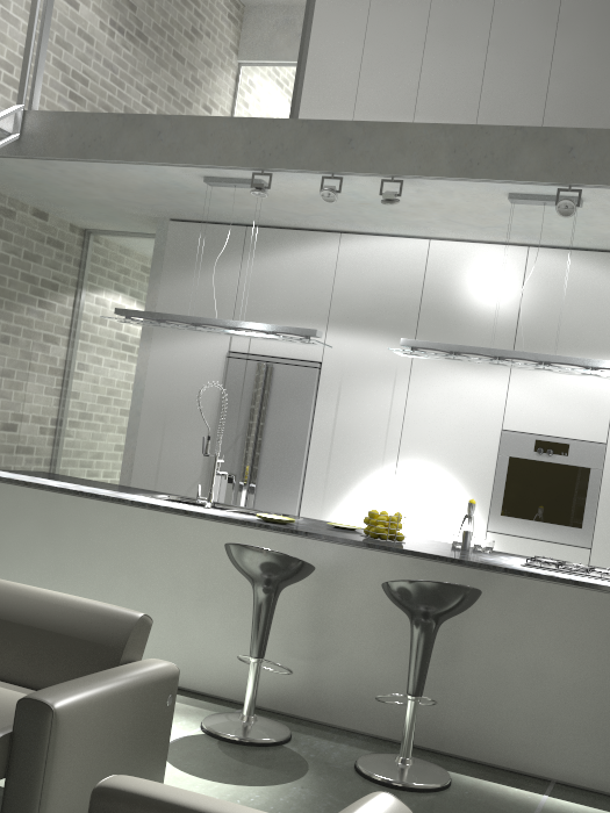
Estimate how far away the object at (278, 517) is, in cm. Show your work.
Opposite edges: (257, 516), (295, 519)
True size ≈ 21.4 cm
Size in pixels = √((295 − 257)² + (519 − 516)²) = 38 px
Focal length ≈ 1030 px
Distance from the camera = focal length × true size / size in pixels = 1030 × 21.4 / 38 = 580.1 cm
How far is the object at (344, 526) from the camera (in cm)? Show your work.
Opposite edges: (326, 523), (360, 529)
True size ≈ 19.6 cm
Size in pixels = √((360 − 326)² + (529 − 523)²) = 35 px
Distance from the camera = focal length × true size / size in pixels = 1030 × 19.6 / 35 = 576.8 cm
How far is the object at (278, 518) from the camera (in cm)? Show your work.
Opposite edges: (257, 516), (295, 520)
True size ≈ 21.6 cm
Size in pixels = √((295 − 257)² + (520 − 516)²) = 38 px
Distance from the camera = focal length × true size / size in pixels = 1030 × 21.6 / 38 = 585.5 cm
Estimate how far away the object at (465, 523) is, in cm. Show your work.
Opposite edges: (475, 501), (461, 550)
True size ≈ 28.3 cm
Size in pixels = √((475 − 461)² + (550 − 501)²) = 51 px
Distance from the camera = focal length × true size / size in pixels = 1030 × 28.3 / 51 = 571.5 cm
